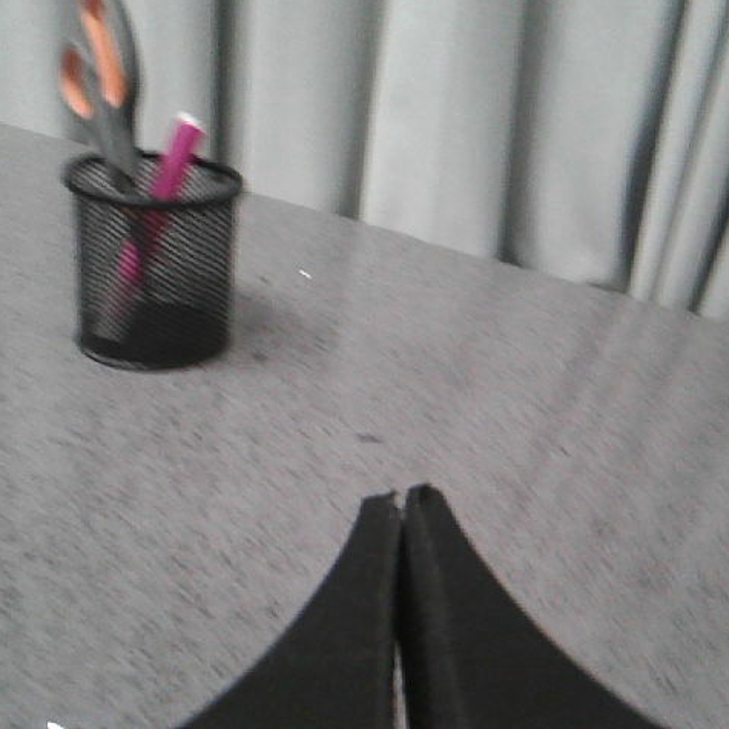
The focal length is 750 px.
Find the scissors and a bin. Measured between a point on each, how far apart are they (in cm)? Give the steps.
Scissors: pixel (100, 77), depth ≈ 38.3 cm
Bin: pixel (154, 261), depth ≈ 38.6 cm
Offset in the image plane ≈ 9.6 cm
Depth offset = 38.6 - 38.3 = 0.3 cm
Straight-line distance = √(offset in the image plane² + depth offset²) = √(9.6² + 0.3²) = 9.6 cm
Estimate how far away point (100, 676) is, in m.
0.24
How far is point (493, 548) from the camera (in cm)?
31.8
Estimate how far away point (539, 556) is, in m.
0.32
